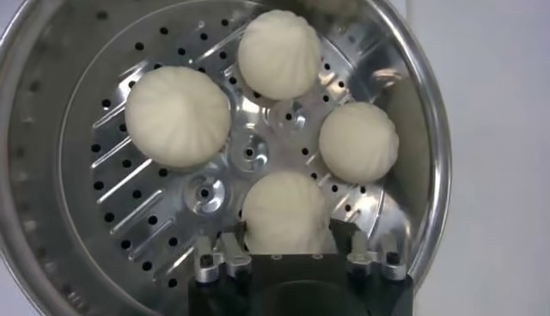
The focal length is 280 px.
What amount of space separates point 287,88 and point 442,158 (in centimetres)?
13.4

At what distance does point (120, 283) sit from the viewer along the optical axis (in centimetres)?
20.3

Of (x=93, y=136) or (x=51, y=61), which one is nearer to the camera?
(x=51, y=61)

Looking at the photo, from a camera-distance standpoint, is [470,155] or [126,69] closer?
[126,69]

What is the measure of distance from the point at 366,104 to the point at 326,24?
0.083 metres

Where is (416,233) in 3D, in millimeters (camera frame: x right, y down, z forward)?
(108, 54, 219)

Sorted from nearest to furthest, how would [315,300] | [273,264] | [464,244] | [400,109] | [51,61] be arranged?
[315,300]
[273,264]
[51,61]
[400,109]
[464,244]

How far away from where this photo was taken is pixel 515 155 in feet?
1.410

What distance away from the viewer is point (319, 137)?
0.262 meters

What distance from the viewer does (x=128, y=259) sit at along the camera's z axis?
21.0 cm

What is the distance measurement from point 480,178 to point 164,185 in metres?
0.428

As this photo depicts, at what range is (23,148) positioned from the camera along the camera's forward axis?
16.1 cm

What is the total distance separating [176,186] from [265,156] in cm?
7.9

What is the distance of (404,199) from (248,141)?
144 millimetres

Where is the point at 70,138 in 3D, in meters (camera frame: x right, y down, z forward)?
(-0.152, -0.018, 0.206)

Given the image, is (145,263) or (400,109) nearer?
(145,263)

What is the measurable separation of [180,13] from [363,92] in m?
0.181

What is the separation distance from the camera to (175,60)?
0.794ft

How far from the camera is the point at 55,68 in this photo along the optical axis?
0.601 ft

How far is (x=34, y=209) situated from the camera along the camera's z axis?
16.4 cm

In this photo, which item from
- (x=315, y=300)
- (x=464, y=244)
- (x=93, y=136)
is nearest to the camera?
(x=315, y=300)

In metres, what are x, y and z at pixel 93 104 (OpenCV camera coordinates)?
(-0.142, -0.046, 0.217)

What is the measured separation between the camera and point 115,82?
224 millimetres
